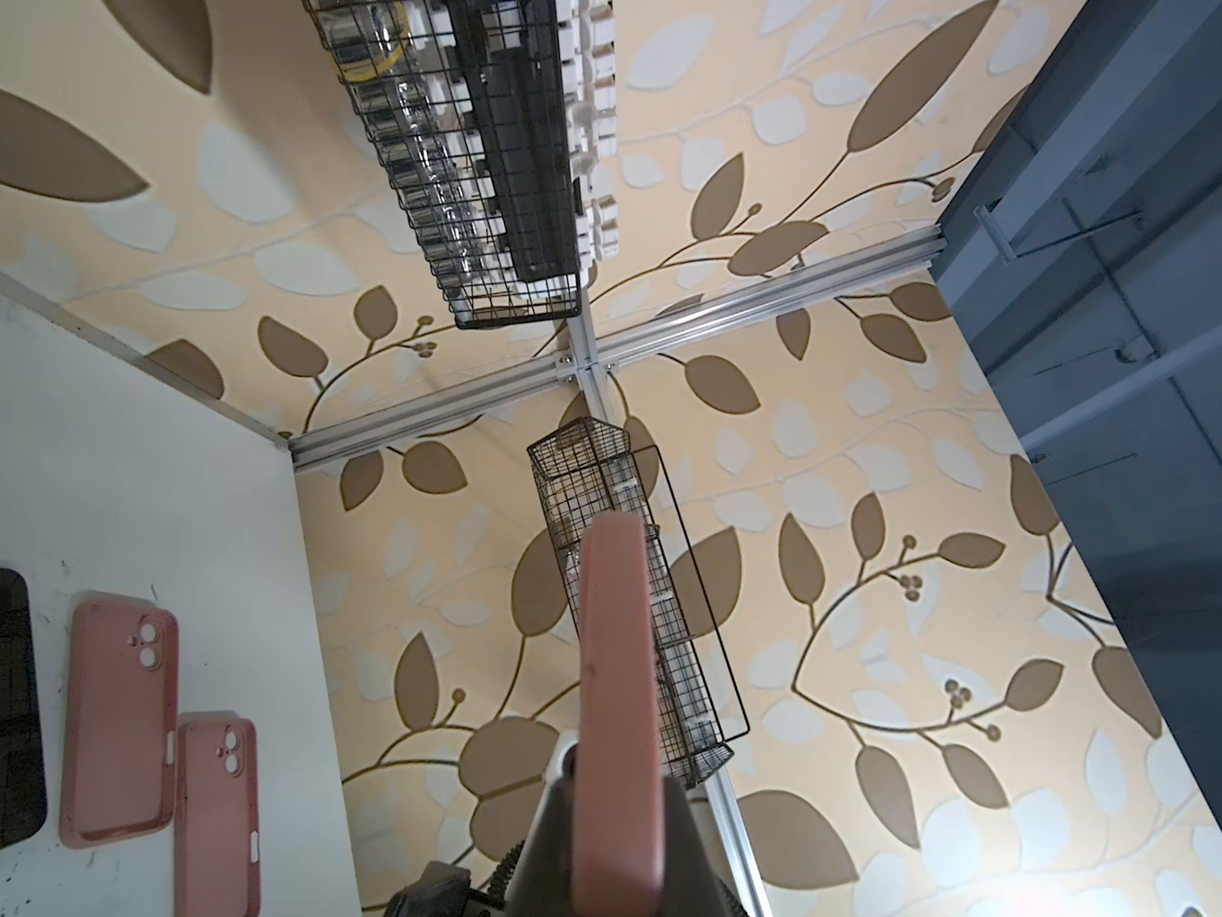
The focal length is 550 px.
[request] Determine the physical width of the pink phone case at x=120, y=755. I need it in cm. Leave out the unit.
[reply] 7.1
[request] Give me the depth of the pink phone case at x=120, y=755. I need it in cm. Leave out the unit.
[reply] 37.8
